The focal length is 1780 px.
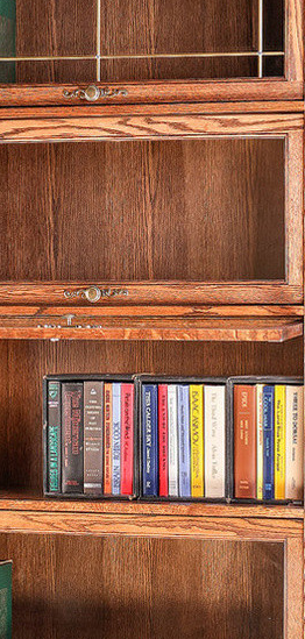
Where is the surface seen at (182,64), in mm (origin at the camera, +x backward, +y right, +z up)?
(-4030, 66, 572)

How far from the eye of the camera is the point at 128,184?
4186mm

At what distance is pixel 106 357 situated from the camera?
4.25m

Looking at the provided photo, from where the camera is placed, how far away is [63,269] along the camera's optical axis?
4.23 metres

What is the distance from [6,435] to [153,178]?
0.72m

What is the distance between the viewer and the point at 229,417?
3.90m

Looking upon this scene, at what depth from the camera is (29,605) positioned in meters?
4.19

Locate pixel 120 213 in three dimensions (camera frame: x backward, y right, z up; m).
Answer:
(-4.20, -0.08, 0.25)

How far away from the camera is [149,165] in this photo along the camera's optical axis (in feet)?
13.6

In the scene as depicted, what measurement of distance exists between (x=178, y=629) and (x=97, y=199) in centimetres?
103

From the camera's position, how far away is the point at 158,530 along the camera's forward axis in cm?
384

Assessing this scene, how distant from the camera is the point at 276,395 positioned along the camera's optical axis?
385 cm

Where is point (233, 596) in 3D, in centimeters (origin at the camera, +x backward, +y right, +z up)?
(-404, 19, -63)

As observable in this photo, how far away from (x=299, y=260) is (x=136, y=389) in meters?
0.49

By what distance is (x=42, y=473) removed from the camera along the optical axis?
4.18 m

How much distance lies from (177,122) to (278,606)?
3.50 ft

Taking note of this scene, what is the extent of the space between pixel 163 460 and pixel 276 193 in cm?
64

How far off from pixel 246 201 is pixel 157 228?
27cm
